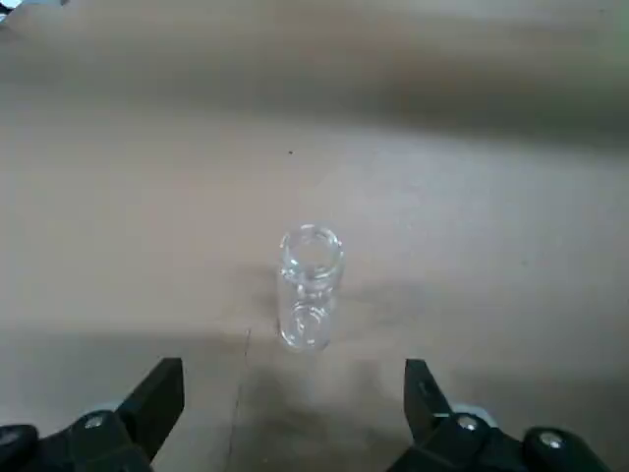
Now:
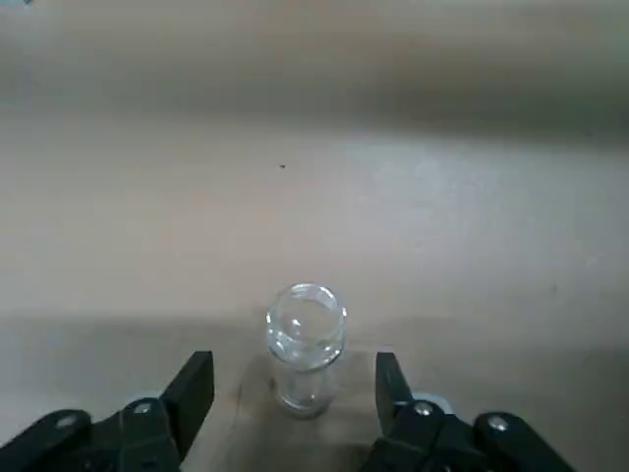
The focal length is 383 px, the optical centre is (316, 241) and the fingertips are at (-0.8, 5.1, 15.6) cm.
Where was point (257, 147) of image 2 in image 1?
[266, 136]
